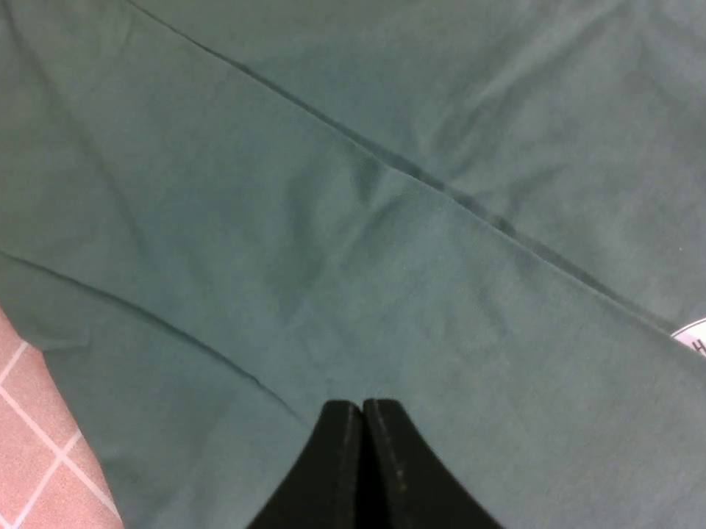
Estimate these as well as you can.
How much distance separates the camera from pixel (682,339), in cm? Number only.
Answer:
22.1
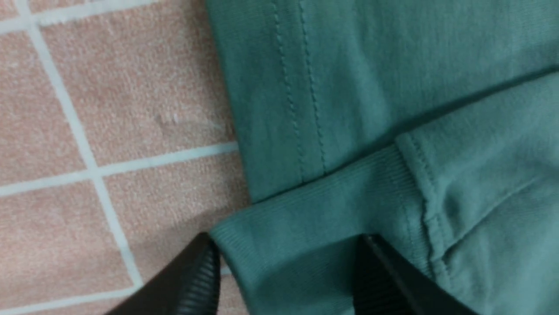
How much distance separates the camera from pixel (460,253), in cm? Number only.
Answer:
11.5
